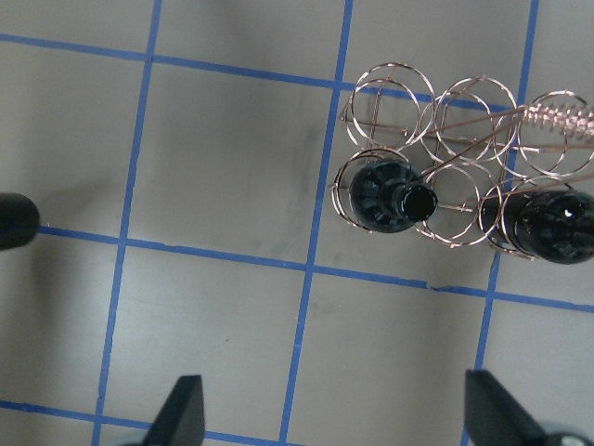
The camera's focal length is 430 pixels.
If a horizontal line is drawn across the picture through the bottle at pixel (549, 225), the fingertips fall below it.
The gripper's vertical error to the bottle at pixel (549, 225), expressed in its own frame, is 0.034 m up.
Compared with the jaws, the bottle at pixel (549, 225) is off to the right.
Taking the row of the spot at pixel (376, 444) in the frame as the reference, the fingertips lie above it.
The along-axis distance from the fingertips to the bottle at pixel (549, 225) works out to 0.238 m.
